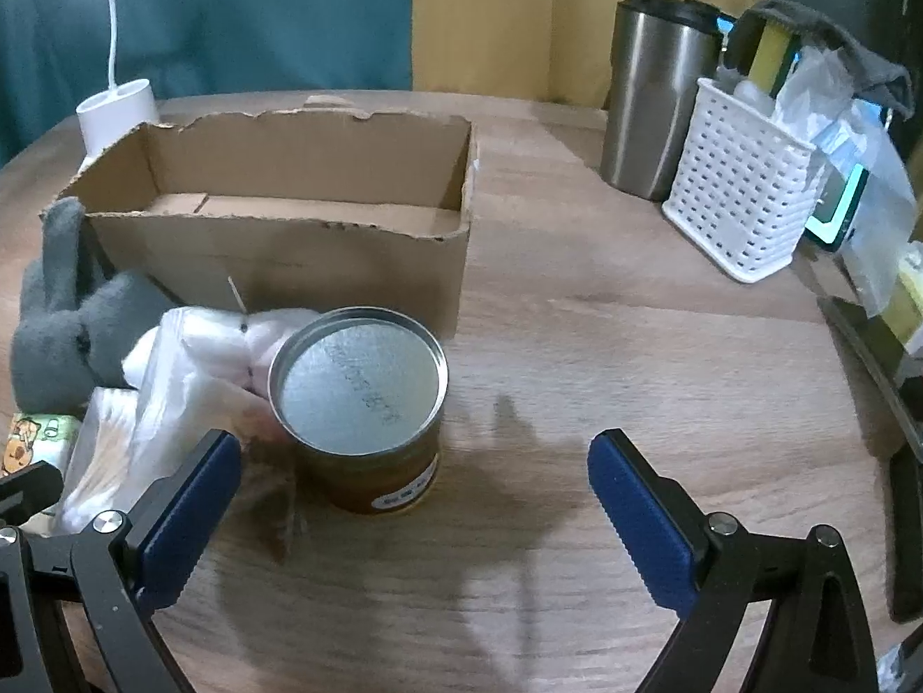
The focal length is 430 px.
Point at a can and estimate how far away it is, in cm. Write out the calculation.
Position in the image: (356, 384)
Edge pixels: (300, 448), (445, 362)
Apparent size = √((445 − 300)² + (448 − 362)²) = 169 px
True size ≈ 5.0 cm
Depth = focal length × true size / apparent size = 430 × 5.0 / 169 = 12.7 cm
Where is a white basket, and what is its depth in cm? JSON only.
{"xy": [743, 195], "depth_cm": 21.3}
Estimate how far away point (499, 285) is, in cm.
23.9
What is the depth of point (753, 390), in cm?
18.2
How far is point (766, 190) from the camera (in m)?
0.194
